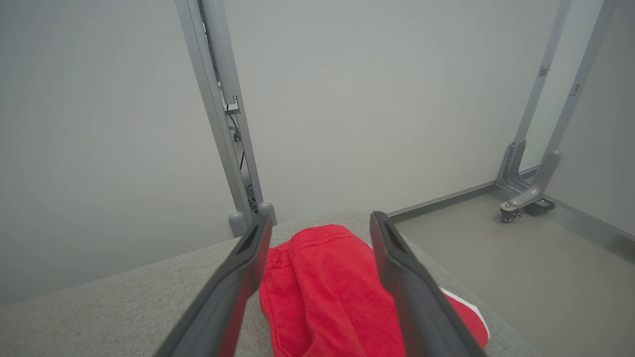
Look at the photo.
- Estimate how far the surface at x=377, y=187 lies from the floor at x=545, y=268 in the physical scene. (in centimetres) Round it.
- approx 54 centimeters
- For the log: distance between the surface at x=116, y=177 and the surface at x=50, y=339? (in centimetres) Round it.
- 34 centimeters
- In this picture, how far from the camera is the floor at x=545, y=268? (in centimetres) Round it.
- Depth: 69 centimeters.
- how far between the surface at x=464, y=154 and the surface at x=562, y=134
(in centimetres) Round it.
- Roughly 32 centimeters in a straight line.
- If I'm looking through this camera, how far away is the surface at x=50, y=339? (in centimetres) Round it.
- I'd say 20 centimeters.
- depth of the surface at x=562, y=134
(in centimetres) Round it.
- It's 79 centimeters away.
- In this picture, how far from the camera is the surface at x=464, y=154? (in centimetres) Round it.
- Somewhere near 85 centimeters.
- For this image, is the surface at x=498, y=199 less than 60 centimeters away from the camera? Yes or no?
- No
